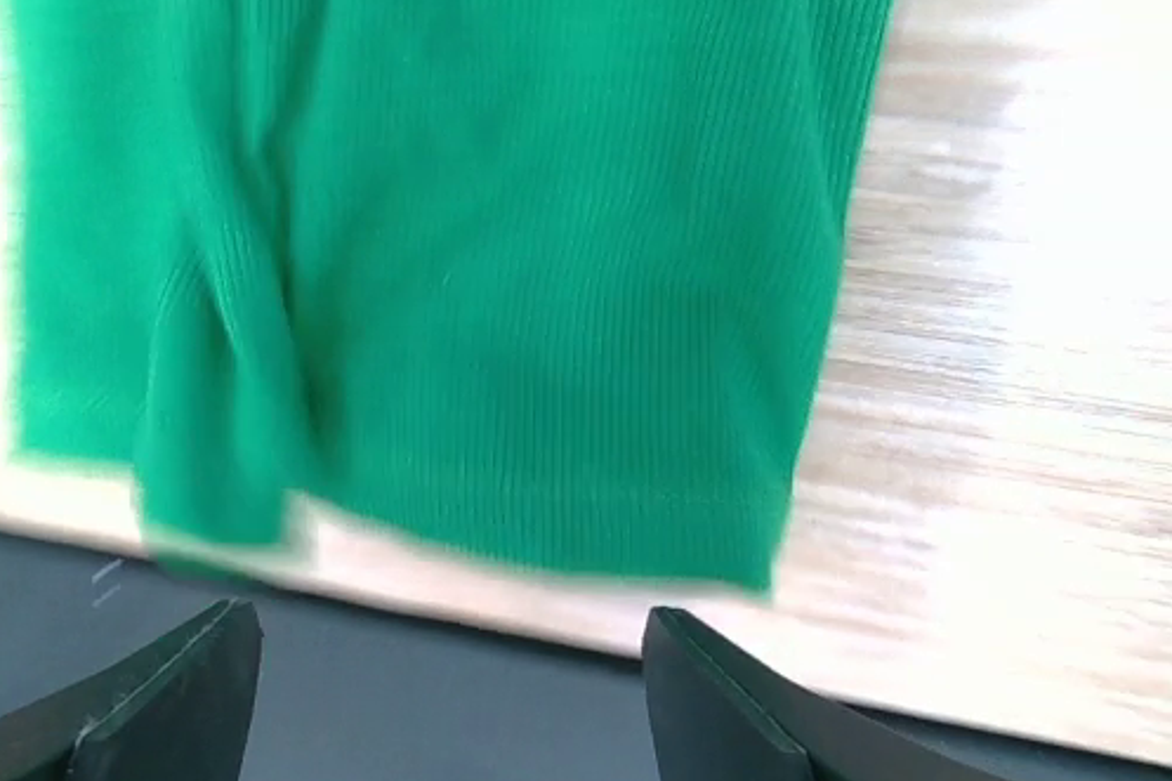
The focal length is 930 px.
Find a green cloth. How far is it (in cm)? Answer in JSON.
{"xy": [446, 246], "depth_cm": 16.9}
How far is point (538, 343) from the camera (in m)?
0.168
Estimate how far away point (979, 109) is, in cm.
14.1
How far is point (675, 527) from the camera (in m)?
0.173
